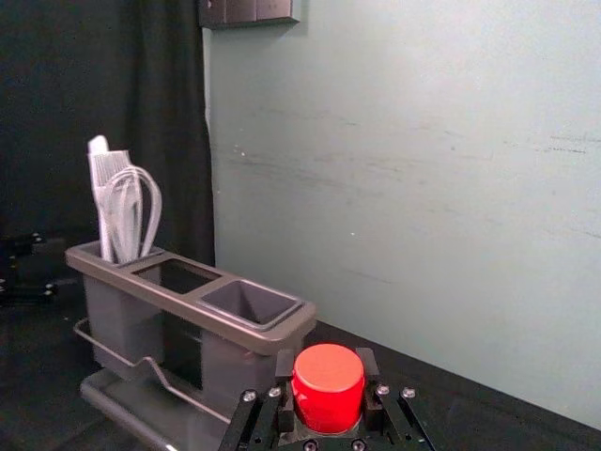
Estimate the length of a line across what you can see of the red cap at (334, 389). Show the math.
Actual size ≈ 2.6 cm
Edge pixels: (292, 384), (364, 393)
Apparent size = √((364 - 292)² + (393 - 384)²) = 73 px
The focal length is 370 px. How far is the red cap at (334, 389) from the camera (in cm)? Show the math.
Distance from the camera = focal length × actual size / apparent size = 370 × 2.6 / 73 = 13.2 cm
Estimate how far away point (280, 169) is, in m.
0.89
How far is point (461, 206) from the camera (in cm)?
69.3
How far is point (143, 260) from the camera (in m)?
0.33
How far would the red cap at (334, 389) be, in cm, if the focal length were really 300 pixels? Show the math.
Distance from the camera = focal length × actual size / apparent size = 300 × 2.6 / 73 = 10.7 cm
